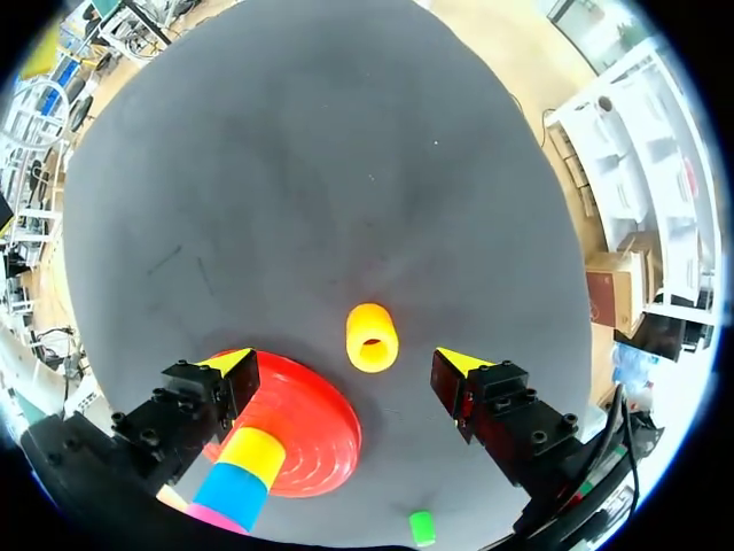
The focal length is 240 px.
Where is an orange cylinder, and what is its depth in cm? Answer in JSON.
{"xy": [373, 335], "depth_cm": 12.3}
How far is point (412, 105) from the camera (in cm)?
15.9
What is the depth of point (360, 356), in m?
0.125
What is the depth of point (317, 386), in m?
0.166
